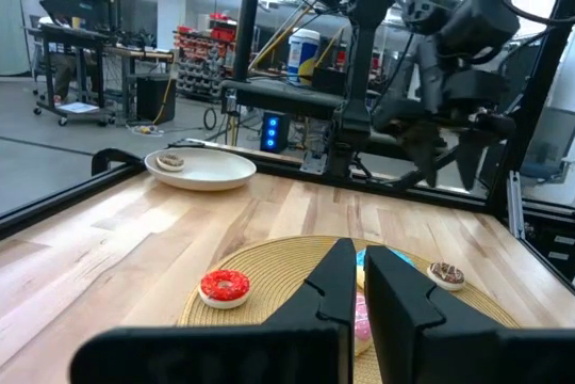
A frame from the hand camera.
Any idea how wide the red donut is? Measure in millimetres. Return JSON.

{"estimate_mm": 47}

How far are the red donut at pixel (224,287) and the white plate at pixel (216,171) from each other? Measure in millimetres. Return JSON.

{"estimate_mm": 374}

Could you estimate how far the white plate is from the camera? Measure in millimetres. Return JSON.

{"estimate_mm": 660}

